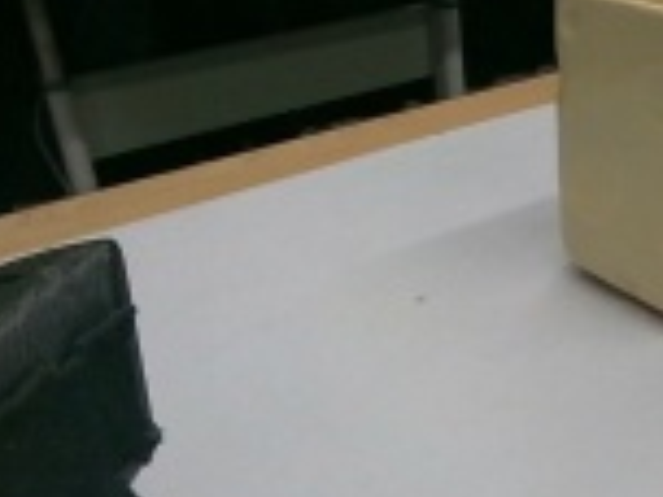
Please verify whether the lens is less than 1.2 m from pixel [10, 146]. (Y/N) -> N
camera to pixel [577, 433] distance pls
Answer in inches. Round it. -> Maybe 11 in.
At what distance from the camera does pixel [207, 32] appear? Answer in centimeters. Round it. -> The camera is 218 cm from pixel [207, 32].
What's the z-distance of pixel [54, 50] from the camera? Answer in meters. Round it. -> It's roughly 1.68 m from the lens.
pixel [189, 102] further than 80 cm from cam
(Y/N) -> Y
